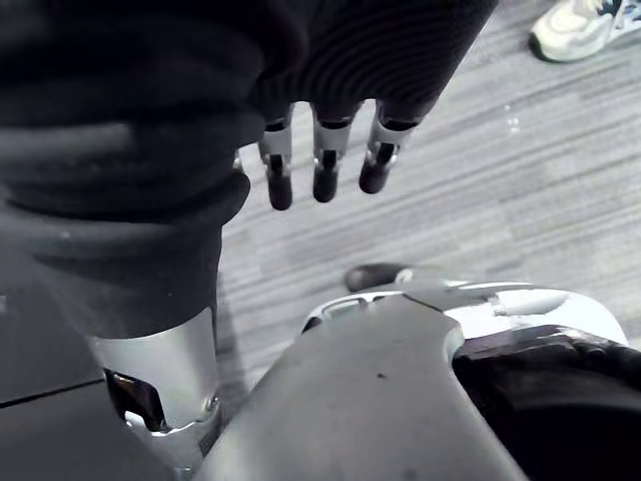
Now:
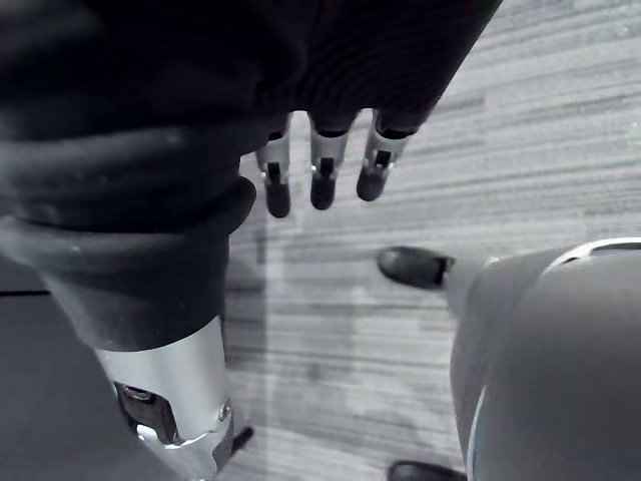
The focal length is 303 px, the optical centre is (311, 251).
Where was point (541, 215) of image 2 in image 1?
[468, 211]
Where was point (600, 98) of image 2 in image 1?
[478, 114]
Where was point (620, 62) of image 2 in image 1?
[484, 85]
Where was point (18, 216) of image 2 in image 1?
on the gripper
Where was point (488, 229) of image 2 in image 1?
[432, 233]
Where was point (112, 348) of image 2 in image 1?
on the gripper
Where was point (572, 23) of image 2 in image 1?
hidden
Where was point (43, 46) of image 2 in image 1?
on the gripper
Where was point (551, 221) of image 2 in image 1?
[478, 214]
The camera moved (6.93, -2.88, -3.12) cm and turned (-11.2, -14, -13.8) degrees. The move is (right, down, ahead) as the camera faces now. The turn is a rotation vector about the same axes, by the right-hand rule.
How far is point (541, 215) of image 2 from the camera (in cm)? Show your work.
Same point in image 1: (468, 211)
Lens distortion: small
With the camera's turn undone = (468, 211) rotated by (11.2, 14, 13.8) degrees = (601, 194)
Shift in x = 601 - 541 = 60 px
Pixels from centre = 601 - 311 = 290 px
Depth = (focal length × move right - pixels from centre × move ahead) / shift = (303 × 6.93 - 290 × (-3.12)) / 60 = (2099.79 - (-904.8)) / 60 = 3004.59 / 60 = 50.1 cm
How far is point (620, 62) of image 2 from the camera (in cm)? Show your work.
Same point in image 1: (484, 85)
Lens distortion: too large to triangulate
Depth by eye ≈ 47.4 cm
